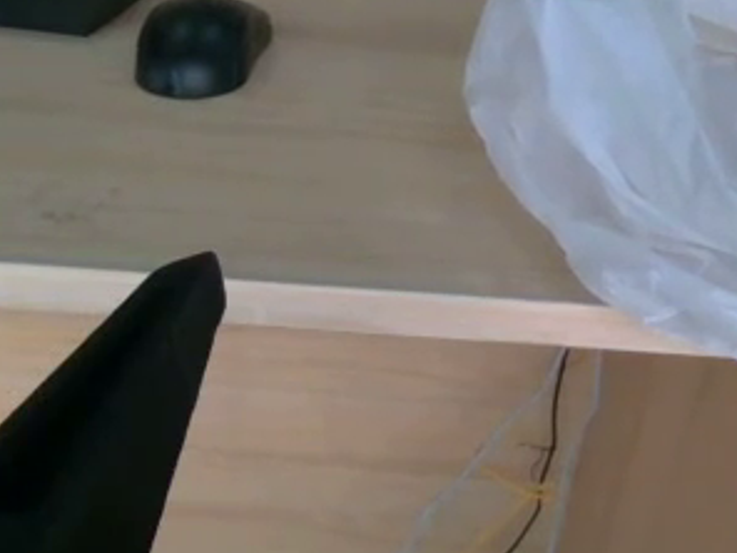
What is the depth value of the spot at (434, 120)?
14.2in.
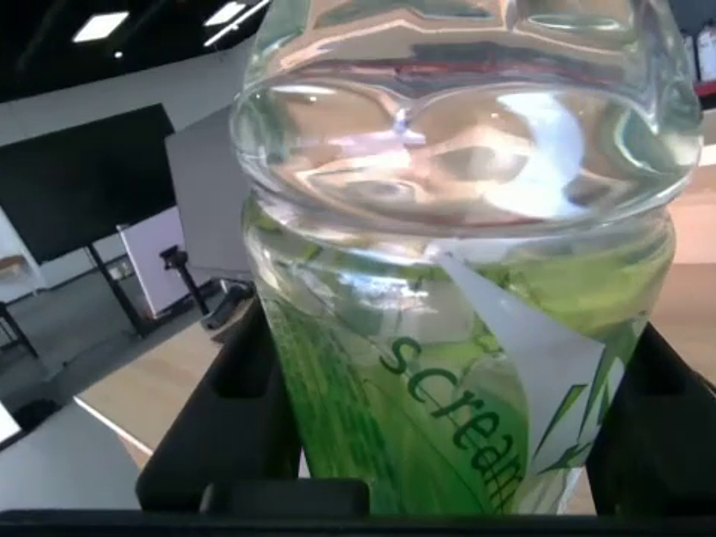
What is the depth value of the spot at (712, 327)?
16.4in.
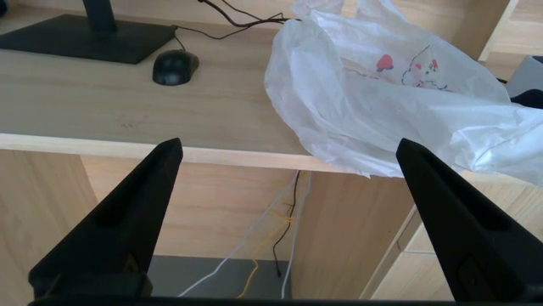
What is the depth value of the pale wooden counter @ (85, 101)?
12.1in.
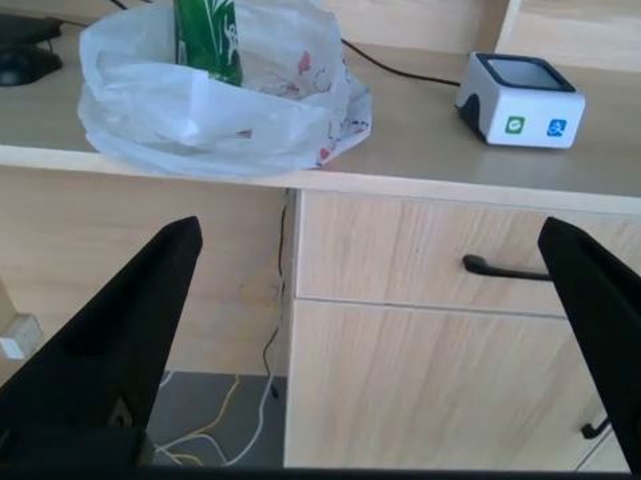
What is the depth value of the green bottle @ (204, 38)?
16.0in.
